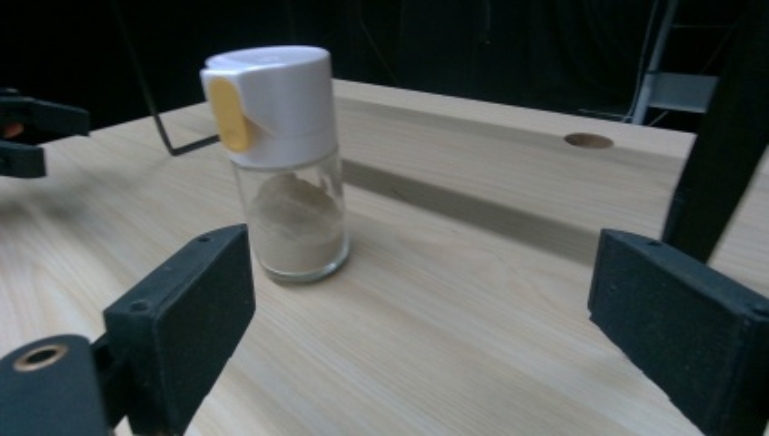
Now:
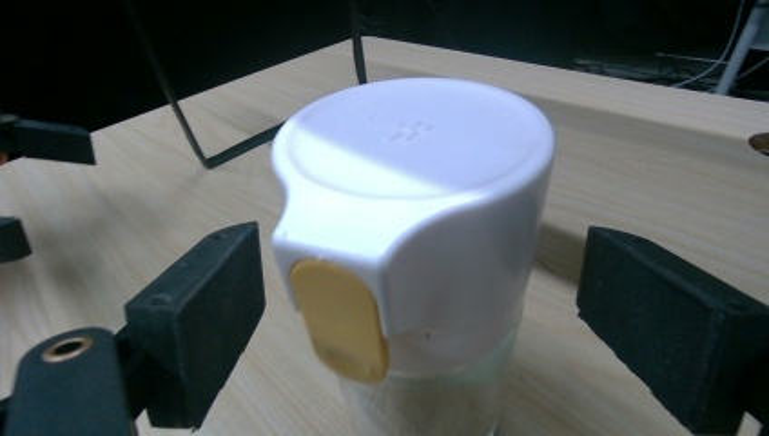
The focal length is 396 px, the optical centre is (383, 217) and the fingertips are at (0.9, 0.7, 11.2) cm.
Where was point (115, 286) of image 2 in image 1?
[99, 219]
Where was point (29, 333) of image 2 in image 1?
[36, 246]
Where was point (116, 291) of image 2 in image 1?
[100, 221]
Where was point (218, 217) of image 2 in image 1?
[180, 181]
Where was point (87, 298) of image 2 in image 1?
[78, 225]
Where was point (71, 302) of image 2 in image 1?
[64, 228]
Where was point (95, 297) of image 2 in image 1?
[83, 225]
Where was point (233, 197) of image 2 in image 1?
[192, 171]
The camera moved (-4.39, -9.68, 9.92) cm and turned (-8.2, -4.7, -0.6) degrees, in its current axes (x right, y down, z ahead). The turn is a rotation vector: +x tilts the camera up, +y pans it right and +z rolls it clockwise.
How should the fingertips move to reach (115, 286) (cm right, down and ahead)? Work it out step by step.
Same point in image 1: (99, 219)
Lens distortion: small
With the camera's turn undone = (99, 219) rotated by (8.2, 4.7, 0.6) degrees = (143, 161)
Disparity in y = 161 - 286 = -125 px
Pixels from centre = 161 - 217 = -56 px
Depth = (focal length · move down - pixels from centre · move ahead) / disparity = (396 · (-9.68) - (-56) · 9.92) / (-125) = (-3833.28 - (-555.52)) / (-125) = -3277.76 / (-125) = 26.2 cm
Right of the camera ≈ -18.0 cm
Down from the camera ≈ 4.6 cm
From the fingertips = (right, down, depth) - fingertips = (-18.0, 4.6, 26.2) - (0.9, 0.7, 11.2) = (-18.9, 3.9, 15.0) cm
Between the fingers? no
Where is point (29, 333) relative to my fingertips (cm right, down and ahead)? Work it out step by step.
Same point in image 1: (36, 246)
Lens distortion: small
With the camera's turn undone = (36, 246) rotated by (8.2, 4.7, 0.6) degrees = (90, 186)
Disparity in y = 186 - 333 = -147 px
Pixels from centre = 186 - 217 = -31 px
Depth = (focal length · move down - pixels from centre · move ahead) / disparity = (396 · (-9.68) - (-31) · 9.92) / (-147) = (-3833.28 - (-307.52)) / (-147) = -3525.76 / (-147) = 24.0 cm
Right of the camera ≈ -21.7 cm
Down from the camera ≈ 7.0 cm
From the fingertips = (right, down, depth) - fingertips = (-21.7, 7.0, 24.0) - (0.9, 0.7, 11.2) = (-22.6, 6.3, 12.8) cm
Between the fingers? no
